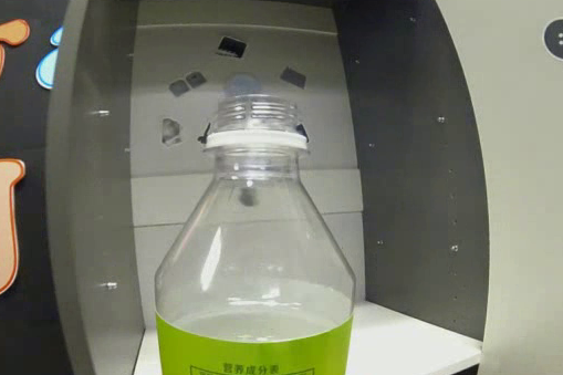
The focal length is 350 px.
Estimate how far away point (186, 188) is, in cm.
51.2
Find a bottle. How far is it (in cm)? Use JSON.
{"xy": [253, 345], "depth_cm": 8.4}
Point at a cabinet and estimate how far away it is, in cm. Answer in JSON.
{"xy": [86, 190], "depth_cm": 25.2}
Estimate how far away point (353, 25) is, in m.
0.511
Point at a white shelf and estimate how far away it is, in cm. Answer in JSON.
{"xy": [396, 349], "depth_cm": 33.6}
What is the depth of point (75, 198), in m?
0.222
